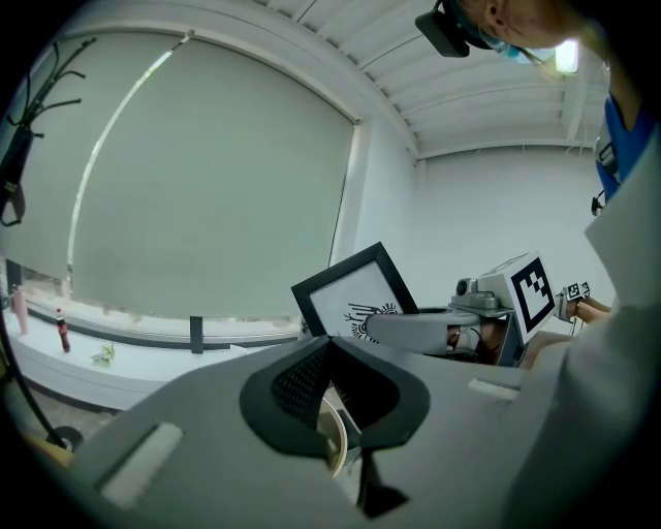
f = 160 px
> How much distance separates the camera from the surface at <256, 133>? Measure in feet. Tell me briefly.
Depth: 2.7 ft.
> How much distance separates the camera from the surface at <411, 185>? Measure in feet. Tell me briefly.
Depth: 6.1 ft.
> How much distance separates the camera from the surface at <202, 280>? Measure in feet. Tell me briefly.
Depth: 2.5 ft.
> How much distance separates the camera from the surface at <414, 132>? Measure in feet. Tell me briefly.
Depth: 5.3 ft.
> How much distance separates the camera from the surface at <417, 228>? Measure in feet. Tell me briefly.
Depth: 6.1 ft.
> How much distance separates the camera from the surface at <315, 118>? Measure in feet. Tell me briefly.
Depth: 3.5 ft.
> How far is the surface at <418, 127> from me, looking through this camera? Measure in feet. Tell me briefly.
5.0 ft from the camera.
